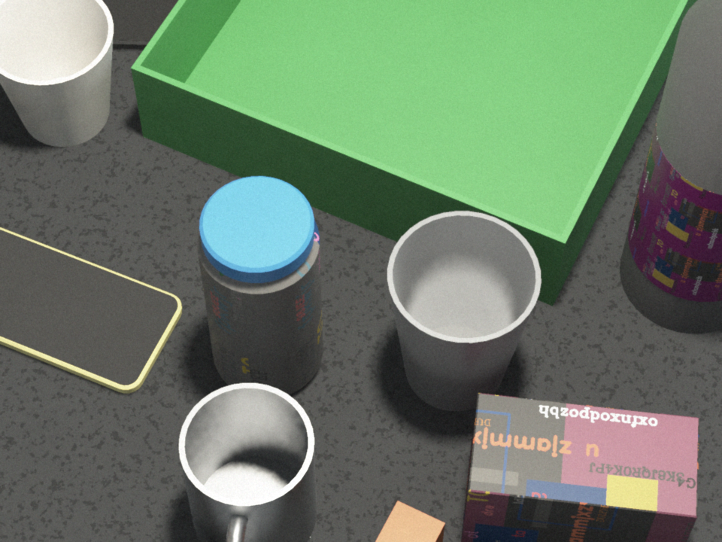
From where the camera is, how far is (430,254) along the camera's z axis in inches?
39.74

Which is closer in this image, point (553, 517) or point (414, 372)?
point (553, 517)

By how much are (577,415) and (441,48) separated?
0.335m

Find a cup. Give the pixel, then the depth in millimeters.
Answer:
[461, 299], 1051 millimeters

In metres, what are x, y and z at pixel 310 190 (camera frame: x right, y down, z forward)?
(-0.033, -0.052, 1.108)

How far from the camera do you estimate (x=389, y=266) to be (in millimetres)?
970

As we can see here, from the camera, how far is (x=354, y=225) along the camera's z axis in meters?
1.116

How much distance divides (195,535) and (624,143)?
37.2 cm

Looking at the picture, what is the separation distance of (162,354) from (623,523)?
0.308 metres

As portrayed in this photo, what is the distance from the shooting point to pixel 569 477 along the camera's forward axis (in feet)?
3.088

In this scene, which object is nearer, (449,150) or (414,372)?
(414,372)

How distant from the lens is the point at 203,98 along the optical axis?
1077 mm

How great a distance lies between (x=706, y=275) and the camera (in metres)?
1.015

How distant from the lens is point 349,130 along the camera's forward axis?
1.152 meters

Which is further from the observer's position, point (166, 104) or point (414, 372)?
point (166, 104)

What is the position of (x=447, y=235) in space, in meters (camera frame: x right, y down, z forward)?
(0.051, -0.021, 1.001)

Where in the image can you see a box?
[579, 473]

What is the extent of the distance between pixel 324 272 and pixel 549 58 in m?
0.232

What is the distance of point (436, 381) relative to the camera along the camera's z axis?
1.007 metres
